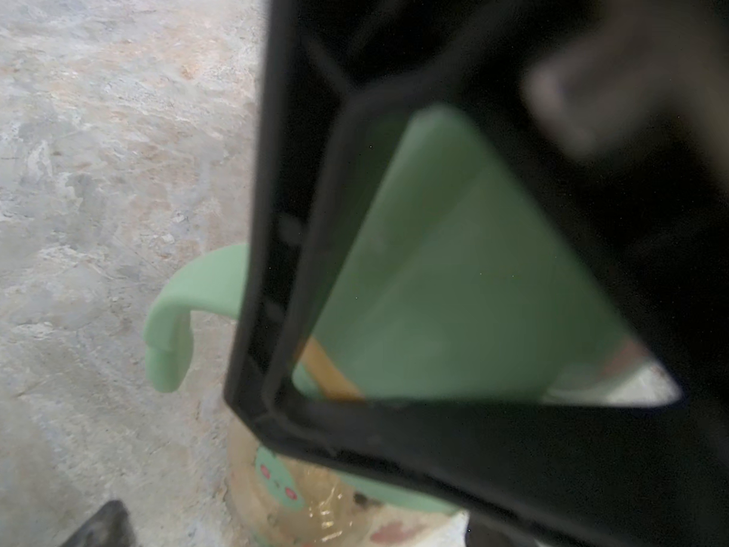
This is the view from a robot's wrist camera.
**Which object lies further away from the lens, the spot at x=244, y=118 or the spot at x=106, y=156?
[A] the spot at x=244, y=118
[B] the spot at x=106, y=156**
A

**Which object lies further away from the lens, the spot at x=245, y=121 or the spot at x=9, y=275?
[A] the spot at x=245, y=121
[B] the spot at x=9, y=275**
A

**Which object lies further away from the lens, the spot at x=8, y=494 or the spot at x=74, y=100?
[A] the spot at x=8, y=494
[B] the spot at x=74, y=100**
B

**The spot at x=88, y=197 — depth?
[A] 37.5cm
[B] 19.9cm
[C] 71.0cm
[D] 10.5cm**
B

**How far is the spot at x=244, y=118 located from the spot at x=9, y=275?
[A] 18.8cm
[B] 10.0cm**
A

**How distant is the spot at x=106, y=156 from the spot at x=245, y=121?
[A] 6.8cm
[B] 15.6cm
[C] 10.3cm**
C

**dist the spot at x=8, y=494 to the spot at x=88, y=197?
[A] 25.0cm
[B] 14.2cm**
B

